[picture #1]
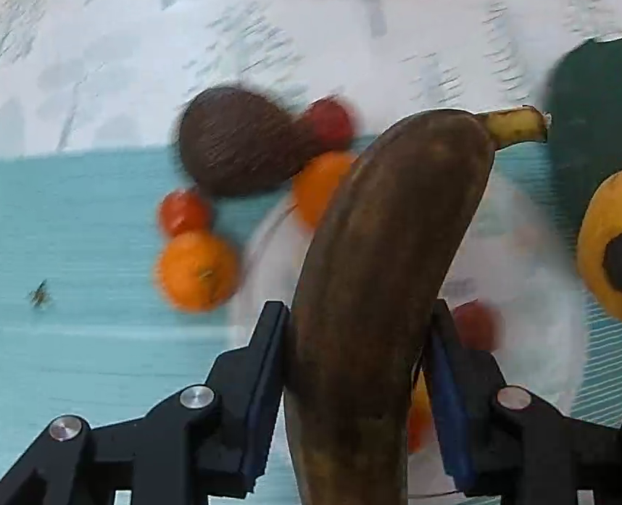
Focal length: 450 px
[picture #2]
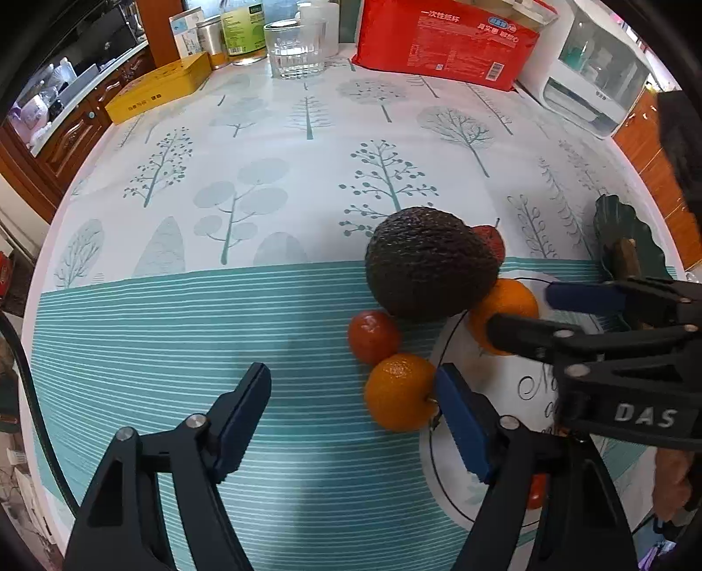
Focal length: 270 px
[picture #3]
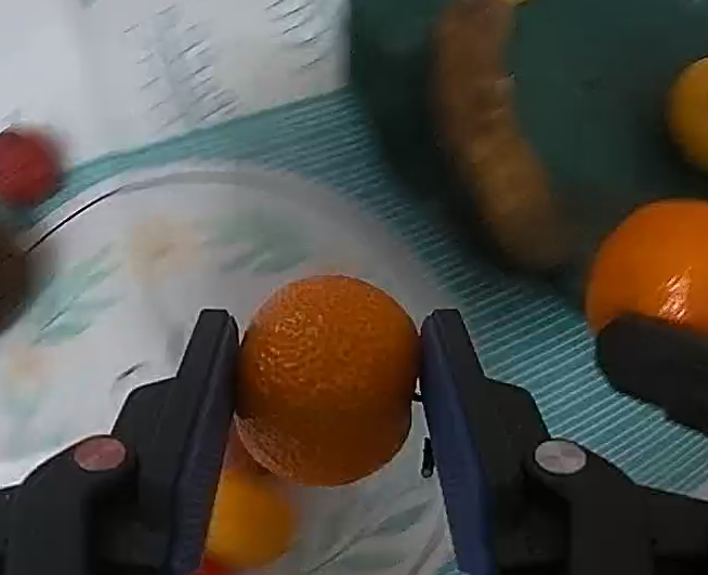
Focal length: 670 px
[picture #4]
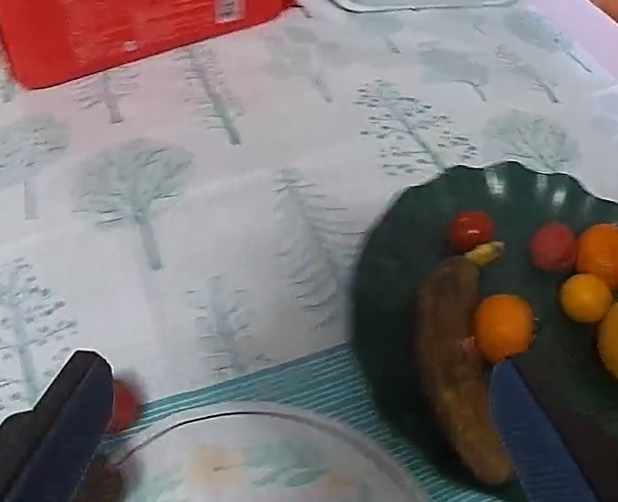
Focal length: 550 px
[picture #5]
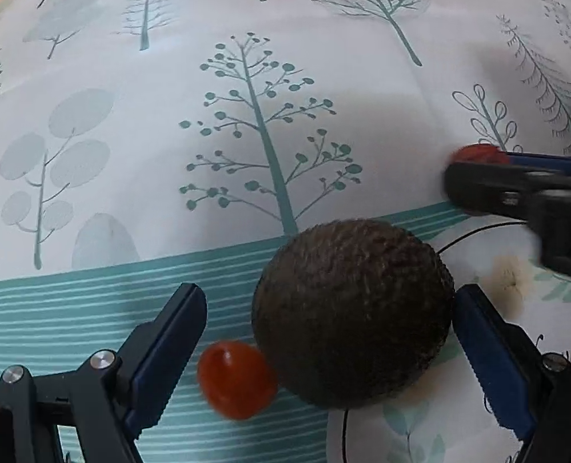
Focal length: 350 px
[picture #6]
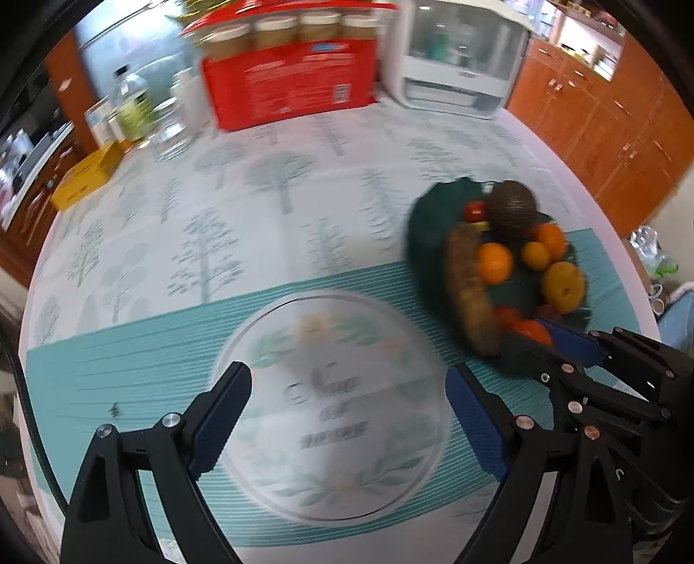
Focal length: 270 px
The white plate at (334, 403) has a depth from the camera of 199 millimeters.
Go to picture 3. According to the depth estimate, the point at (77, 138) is 265 millimeters from the camera.
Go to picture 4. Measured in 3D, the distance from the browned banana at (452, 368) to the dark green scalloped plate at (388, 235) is 102 millimeters.
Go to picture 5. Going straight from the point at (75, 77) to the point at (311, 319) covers 203 millimeters.
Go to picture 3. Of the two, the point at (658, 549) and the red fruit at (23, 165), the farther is the red fruit at (23, 165).
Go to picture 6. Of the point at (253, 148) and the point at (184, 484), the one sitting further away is the point at (253, 148).
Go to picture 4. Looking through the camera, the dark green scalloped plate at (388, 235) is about 345 millimeters away.
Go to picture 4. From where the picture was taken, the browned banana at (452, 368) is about 278 millimeters away.
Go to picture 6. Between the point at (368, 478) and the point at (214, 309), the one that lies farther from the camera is the point at (214, 309).
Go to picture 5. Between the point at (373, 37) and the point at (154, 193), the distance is 159 millimeters.
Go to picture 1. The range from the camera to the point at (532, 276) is 241 millimeters.
